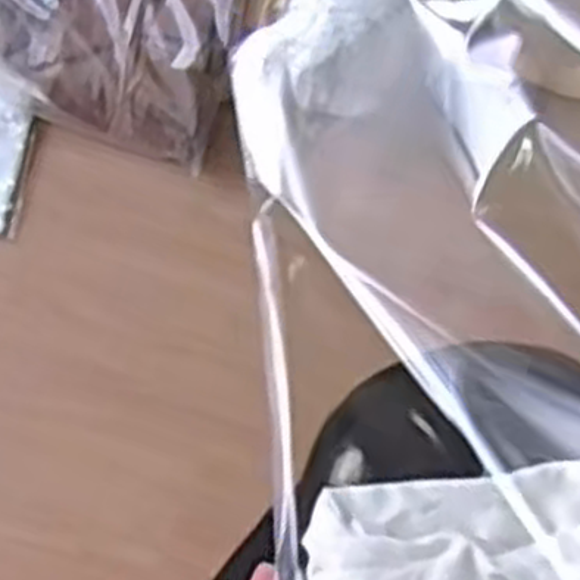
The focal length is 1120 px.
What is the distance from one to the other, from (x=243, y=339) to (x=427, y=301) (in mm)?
168

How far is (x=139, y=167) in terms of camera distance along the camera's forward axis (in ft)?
3.477

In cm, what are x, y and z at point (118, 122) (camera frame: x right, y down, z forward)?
(-16.1, -15.7, 105.5)

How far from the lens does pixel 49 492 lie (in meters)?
0.973

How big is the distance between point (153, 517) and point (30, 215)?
0.312m

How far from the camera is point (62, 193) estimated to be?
106.8cm

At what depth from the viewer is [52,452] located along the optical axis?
990 mm

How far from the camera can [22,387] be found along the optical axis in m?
1.011

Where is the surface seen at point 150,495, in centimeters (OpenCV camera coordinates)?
(-11.5, 17.0, 95.9)

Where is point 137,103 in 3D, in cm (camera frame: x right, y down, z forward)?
(-14.1, -17.4, 104.3)

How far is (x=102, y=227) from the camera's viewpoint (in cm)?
105.5

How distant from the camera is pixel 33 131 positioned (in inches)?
42.42

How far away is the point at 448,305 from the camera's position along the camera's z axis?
100.3 centimetres

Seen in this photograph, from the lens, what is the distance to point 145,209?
105.0 cm

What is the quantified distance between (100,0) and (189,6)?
8.5 centimetres

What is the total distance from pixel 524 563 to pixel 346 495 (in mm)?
66
